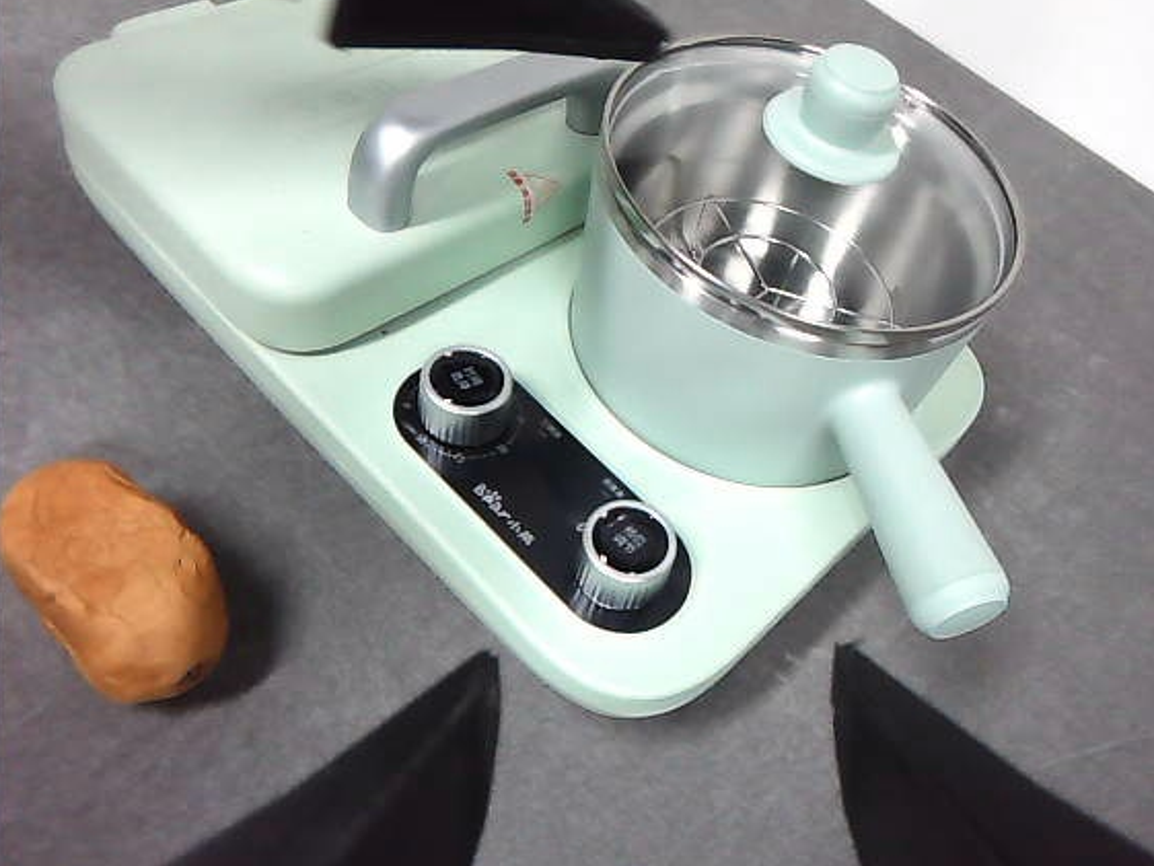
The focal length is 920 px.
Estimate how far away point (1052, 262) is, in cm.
58.2
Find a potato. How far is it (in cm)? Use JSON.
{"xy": [124, 585], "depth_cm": 29.7}
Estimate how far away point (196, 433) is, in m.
0.384
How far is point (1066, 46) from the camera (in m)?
0.645
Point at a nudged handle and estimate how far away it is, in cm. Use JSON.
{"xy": [430, 116], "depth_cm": 33.7}
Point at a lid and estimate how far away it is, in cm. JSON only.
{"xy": [860, 163], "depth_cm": 31.2}
